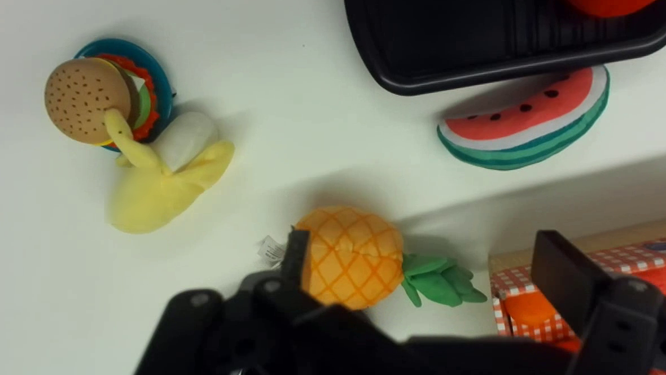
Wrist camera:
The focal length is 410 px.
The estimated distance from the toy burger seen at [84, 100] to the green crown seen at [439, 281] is 31 centimetres.
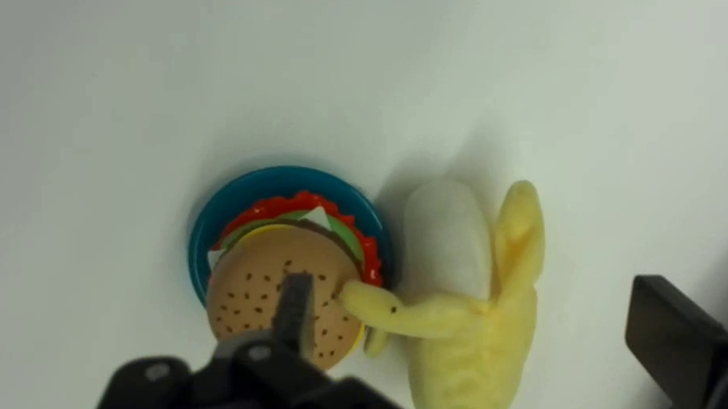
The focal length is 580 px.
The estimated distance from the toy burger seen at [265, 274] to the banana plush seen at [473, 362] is 10 centimetres.
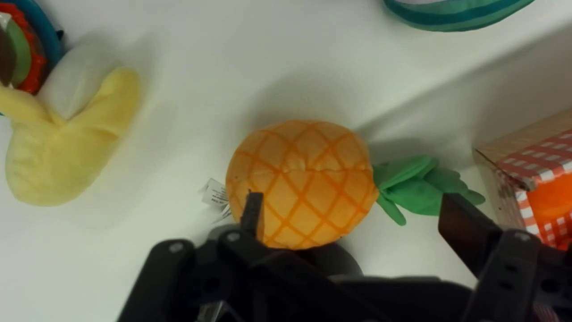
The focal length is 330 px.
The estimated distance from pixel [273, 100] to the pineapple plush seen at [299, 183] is 9 centimetres.
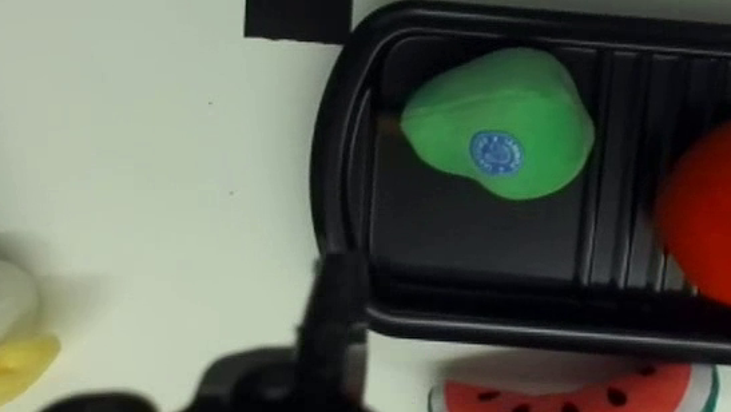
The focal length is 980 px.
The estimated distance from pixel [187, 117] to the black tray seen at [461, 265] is 15 centimetres.
